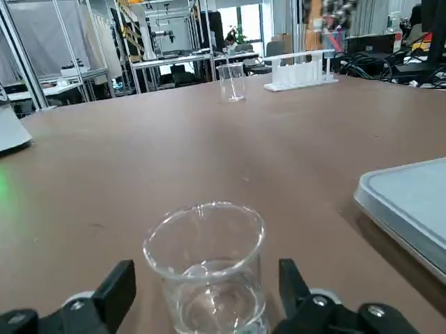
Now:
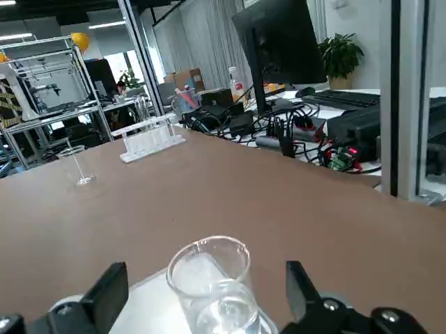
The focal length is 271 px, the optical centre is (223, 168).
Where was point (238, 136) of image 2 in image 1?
[414, 81]
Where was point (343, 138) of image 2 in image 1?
out of view
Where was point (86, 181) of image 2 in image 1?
[236, 100]
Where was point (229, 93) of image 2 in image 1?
[391, 39]
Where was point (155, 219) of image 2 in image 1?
[351, 132]
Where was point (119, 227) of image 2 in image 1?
[307, 134]
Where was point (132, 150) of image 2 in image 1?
[278, 81]
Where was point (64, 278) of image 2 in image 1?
[269, 161]
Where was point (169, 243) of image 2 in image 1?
[391, 153]
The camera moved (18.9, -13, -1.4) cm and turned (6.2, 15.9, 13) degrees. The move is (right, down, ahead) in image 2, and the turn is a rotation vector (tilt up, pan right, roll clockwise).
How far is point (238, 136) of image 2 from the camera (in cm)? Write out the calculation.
In image 1: (414, 81)
Lens distortion: small
With the camera's turn undone = (414, 81) rotated by (-6.2, -15.9, -13) degrees = (298, 95)
Shift in x = 298 - 238 = 60 px
Pixels from centre = 298 - 223 = 75 px
Depth = (focal length * move right - pixels from centre * move ahead) / shift = (271 * 18.9 - 75 * (-1.4)) / 60 = (5121.9 - (-105)) / 60 = 5226.9 / 60 = 87.1 cm
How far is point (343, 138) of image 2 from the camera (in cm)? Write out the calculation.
In image 1: out of view, so can't triangulate
Depth ≈ 60.0 cm
